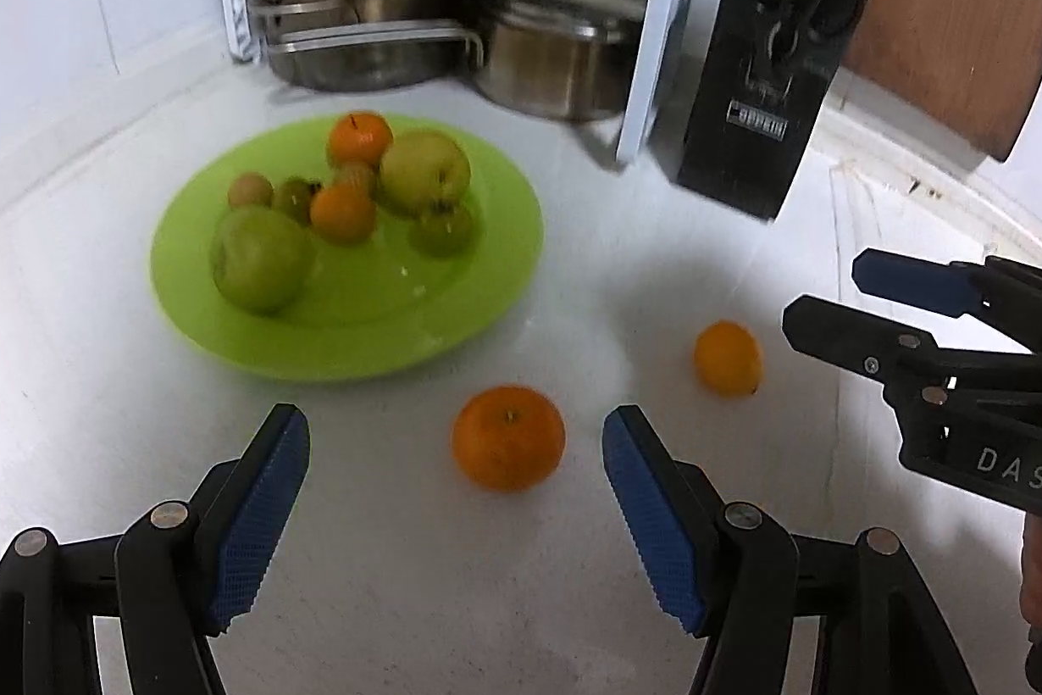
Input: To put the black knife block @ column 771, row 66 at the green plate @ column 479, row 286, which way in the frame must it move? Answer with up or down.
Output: down
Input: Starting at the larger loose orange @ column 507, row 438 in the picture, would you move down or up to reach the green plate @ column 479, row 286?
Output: up
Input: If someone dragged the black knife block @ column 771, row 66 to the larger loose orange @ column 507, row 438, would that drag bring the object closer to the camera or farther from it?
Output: closer
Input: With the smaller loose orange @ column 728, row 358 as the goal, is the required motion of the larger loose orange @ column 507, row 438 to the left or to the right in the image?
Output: right
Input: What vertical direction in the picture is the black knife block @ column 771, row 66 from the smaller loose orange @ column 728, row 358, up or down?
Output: up
